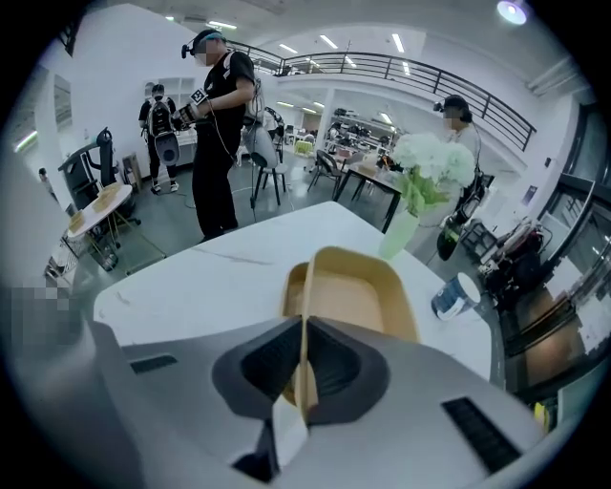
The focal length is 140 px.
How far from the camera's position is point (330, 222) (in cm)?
40.4

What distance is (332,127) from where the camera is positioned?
3389 mm

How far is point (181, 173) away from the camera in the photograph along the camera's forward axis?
2145mm

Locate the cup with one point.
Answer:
(454, 295)

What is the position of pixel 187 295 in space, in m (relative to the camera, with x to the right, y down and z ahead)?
(-0.189, 0.079, 0.183)

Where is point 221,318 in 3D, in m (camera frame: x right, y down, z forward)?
(-0.122, 0.105, 0.177)

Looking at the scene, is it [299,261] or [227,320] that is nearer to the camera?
[227,320]

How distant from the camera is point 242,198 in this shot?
185.0cm

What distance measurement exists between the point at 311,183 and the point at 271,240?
8.185 feet

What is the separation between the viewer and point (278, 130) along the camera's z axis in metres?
2.245

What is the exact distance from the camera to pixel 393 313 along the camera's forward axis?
148mm

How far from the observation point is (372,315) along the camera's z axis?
155 mm

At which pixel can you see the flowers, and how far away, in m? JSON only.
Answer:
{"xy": [427, 162], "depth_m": 0.143}

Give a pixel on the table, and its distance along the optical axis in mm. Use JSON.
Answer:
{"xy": [221, 272], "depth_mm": 227}

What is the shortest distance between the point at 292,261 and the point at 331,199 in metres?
2.277

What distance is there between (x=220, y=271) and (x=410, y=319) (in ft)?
0.950

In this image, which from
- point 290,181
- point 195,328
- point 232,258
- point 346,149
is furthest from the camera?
point 346,149

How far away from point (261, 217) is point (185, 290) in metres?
1.532

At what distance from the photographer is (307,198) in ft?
7.218
